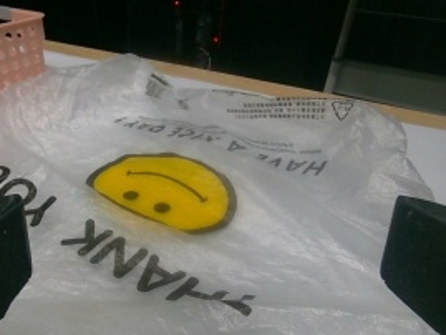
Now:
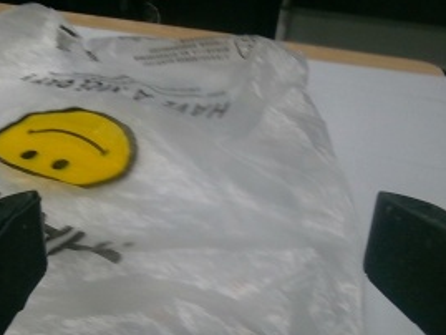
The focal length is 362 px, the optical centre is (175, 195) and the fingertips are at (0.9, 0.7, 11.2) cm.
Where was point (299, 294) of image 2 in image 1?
out of view
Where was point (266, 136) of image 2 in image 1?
[373, 200]
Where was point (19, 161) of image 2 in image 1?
[123, 201]
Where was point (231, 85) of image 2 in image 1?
[327, 144]
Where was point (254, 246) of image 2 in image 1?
[376, 310]
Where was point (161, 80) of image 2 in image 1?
[253, 133]
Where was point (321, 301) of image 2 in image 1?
out of view
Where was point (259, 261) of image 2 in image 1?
[384, 327]
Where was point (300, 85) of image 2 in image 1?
[401, 151]
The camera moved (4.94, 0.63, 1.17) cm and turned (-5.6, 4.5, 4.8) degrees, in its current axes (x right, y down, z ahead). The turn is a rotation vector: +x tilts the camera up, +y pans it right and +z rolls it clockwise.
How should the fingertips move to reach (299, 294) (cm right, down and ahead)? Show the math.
Match in image 1: out of view, so can't triangulate
Estimated depth: about 17.0 cm
Right of the camera = (x - centre x) * depth / focal length = (299 - 175) * 17.0 / 362 = 5.8 cm
Down from the camera = (y - centre y) * depth / focal length = (294 - 195) * 17.0 / 362 = 4.6 cm
From the fingertips = (right, down, depth) - fingertips = (5.8, 4.6, 17.0) - (0.9, 0.7, 11.2) = (4.9, 3.9, 5.8) cm
Would the fingertips close on that exact spot? no
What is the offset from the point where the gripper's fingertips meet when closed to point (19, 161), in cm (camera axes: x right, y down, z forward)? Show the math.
Match in image 1: (123, 201)
Lens distortion: small
Corrected for the turn = (123, 201) rotated by (5.6, -4.5, -4.8) degrees = (93, 171)
Disparity in x = 93 - 19 = 74 px
Pixels from centre = 93 - 175 = -82 px
Depth = (focal length * move right - pixels from centre * move ahead) / disparity = (362 * 4.94 - (-82) * 1.17) / 74 = (1788.28 - (-95.94)) / 74 = 1884.22 / 74 = 25.5 cm
Right of the camera = (x - centre x) * depth / focal length = (19 - 175) * 25.5 / 362 = -11.0 cm
Down from the camera = (y - centre y) * depth / focal length = (161 - 195) * 25.5 / 362 = -2.4 cm
From the fingertips = (right, down, depth) - fingertips = (-11.0, -2.4, 25.5) - (0.9, 0.7, 11.2) = (-11.9, -3.1, 14.3) cm
Would the fingertips close on that exact spot? no
